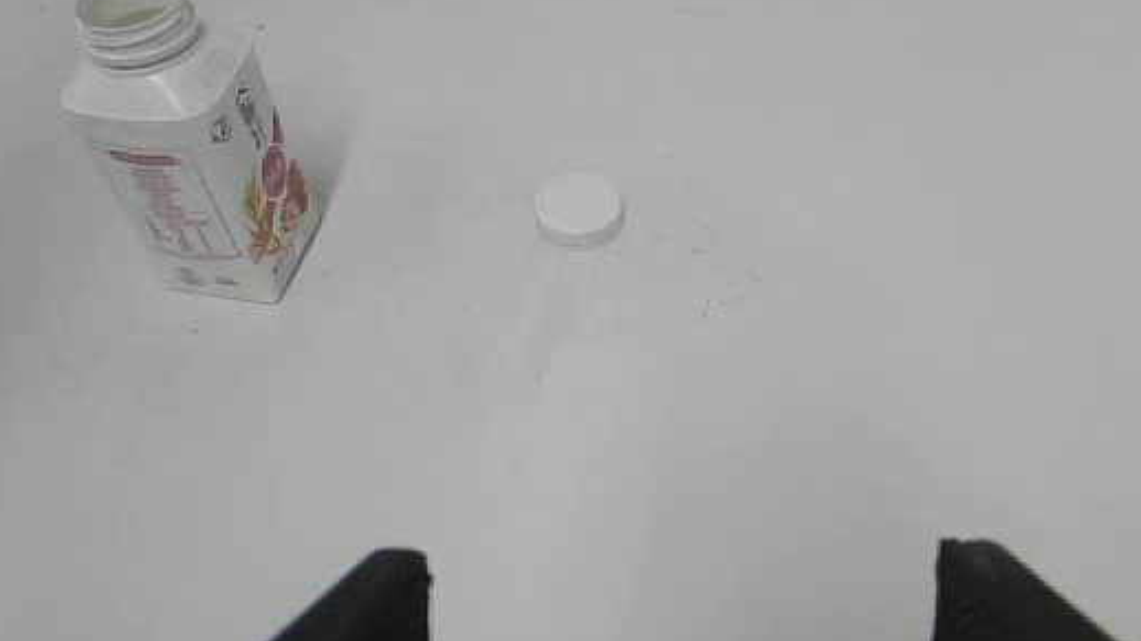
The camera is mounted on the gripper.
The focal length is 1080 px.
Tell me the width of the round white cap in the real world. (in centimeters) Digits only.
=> 3.8
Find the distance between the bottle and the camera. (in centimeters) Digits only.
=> 38.0
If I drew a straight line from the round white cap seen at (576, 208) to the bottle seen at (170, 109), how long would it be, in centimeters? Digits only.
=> 16.8
